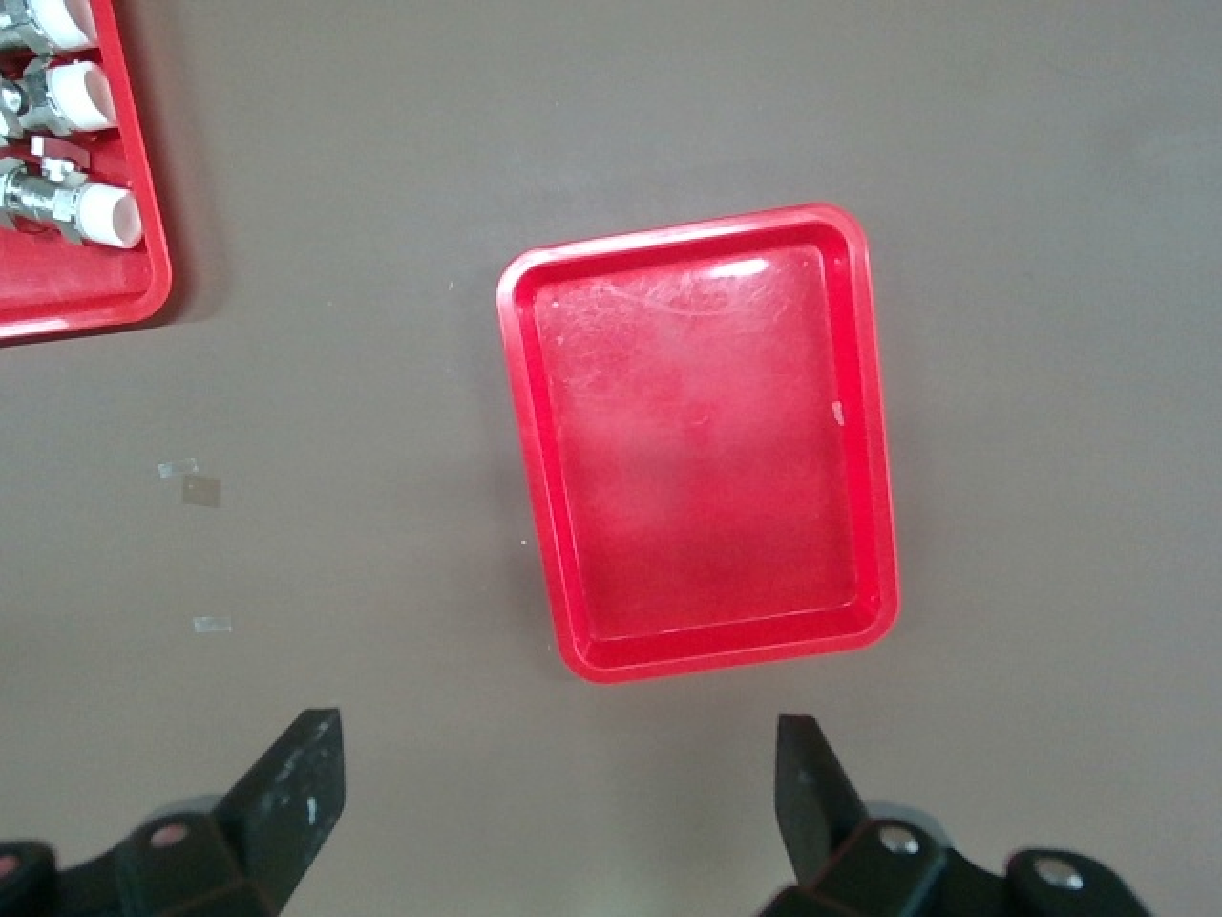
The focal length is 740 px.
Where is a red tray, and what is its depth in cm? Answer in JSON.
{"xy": [694, 363], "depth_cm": 55.9}
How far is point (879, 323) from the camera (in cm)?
55.1
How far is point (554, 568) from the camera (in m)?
0.565
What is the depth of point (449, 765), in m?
0.624
